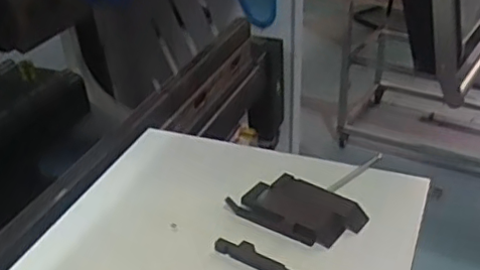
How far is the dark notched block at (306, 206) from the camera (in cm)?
87.9
